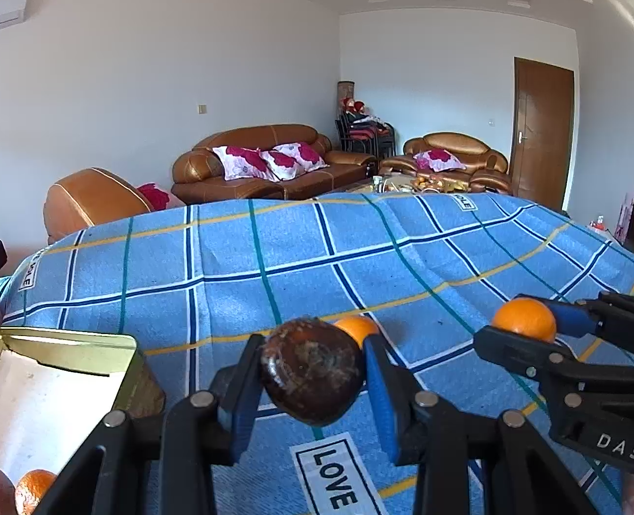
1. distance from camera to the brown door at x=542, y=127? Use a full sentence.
The z-distance from the camera to the brown door at x=542, y=127 is 287.1 centimetres.
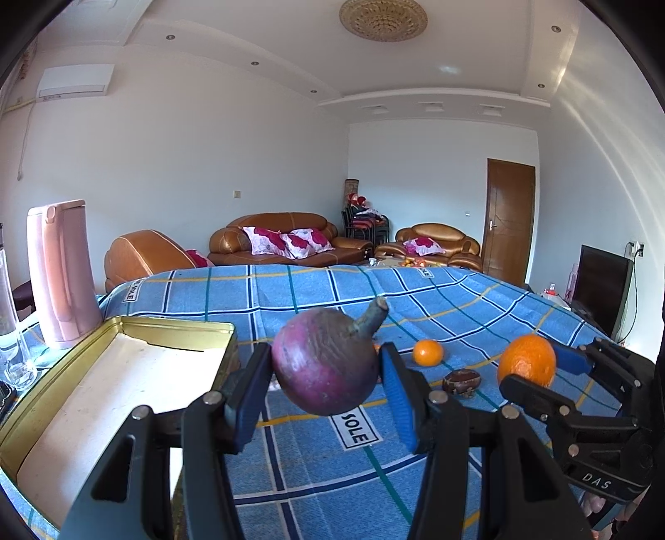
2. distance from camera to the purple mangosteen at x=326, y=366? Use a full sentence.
The z-distance from the camera to the purple mangosteen at x=326, y=366 is 9.6 centimetres.
